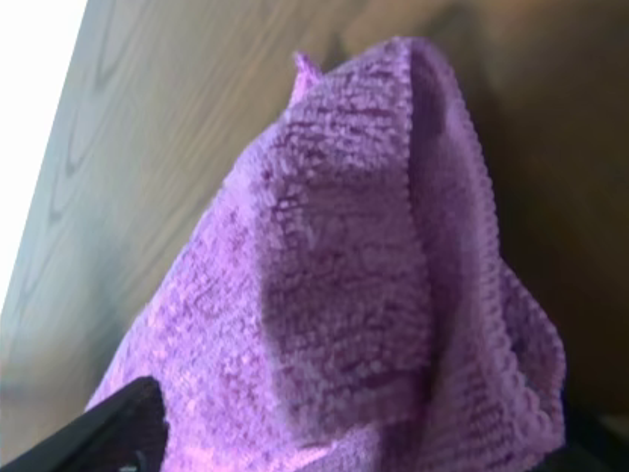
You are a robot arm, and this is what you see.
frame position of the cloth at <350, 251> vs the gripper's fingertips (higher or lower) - Higher.
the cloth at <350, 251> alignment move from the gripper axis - Right 0.1 in, then up 1.3 in.
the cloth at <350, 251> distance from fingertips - 1.3 in.
